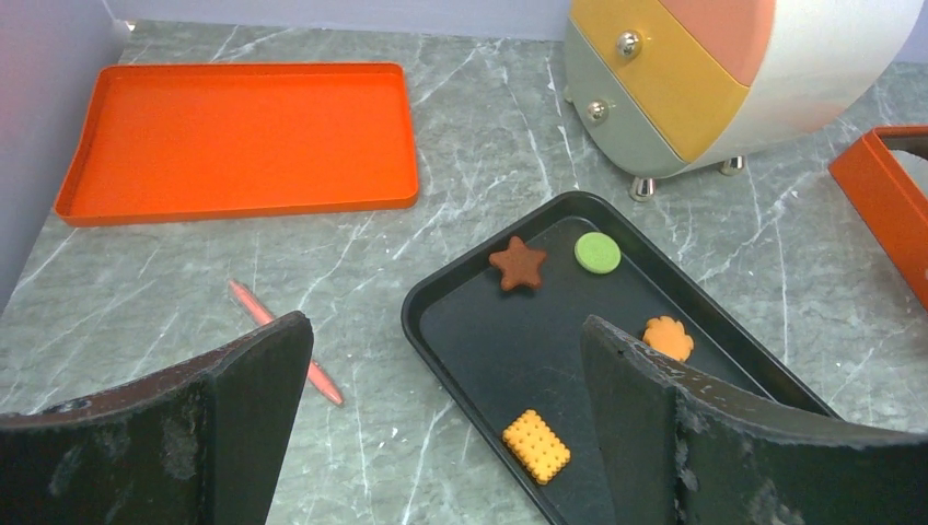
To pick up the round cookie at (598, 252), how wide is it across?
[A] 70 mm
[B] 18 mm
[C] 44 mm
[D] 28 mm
[C] 44 mm
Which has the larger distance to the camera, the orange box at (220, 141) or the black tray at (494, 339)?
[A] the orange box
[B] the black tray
[A] the orange box
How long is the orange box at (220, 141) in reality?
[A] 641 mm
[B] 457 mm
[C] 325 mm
[C] 325 mm
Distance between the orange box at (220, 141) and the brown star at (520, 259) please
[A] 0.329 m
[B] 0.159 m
[A] 0.329 m
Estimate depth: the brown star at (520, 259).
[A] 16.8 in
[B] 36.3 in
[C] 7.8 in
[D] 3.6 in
[A] 16.8 in
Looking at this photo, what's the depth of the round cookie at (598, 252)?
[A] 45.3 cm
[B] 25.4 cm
[A] 45.3 cm
